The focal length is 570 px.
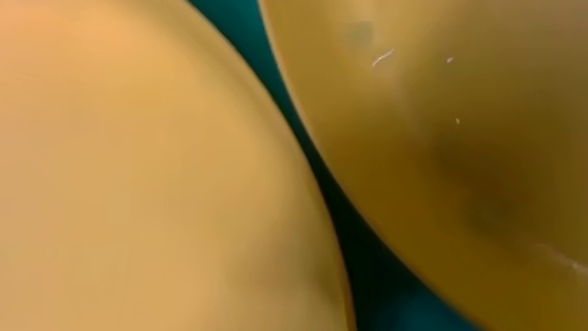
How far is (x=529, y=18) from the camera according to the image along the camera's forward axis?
10.7 cm

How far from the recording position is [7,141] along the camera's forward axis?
154mm

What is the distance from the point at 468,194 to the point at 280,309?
50 millimetres

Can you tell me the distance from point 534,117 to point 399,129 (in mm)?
26

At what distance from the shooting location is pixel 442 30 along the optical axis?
111mm

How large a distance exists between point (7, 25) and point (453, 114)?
11.2 cm

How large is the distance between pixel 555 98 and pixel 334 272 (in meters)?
0.056

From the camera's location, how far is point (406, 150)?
0.111 metres

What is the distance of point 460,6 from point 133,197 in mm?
87

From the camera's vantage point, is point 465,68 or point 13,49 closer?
point 465,68

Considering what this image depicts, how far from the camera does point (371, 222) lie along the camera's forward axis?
103mm

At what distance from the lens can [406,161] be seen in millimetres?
110

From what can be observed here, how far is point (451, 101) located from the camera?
0.363 ft

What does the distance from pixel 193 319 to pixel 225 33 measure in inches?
2.68

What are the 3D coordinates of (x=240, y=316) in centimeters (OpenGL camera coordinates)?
(-1.2, -3.6, -13.2)

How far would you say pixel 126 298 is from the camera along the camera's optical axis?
14.5 cm

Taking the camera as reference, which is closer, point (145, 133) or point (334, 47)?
point (334, 47)

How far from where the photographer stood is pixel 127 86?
5.42 inches

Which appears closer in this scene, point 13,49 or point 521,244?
point 521,244

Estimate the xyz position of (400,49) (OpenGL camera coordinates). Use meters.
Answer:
(0.021, 0.023, -0.114)

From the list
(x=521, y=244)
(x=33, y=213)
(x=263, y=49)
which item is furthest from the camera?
(x=33, y=213)

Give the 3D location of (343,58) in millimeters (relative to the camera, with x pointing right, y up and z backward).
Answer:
(10, 21, -113)

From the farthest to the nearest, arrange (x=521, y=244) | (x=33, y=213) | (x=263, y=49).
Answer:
(x=33, y=213), (x=263, y=49), (x=521, y=244)
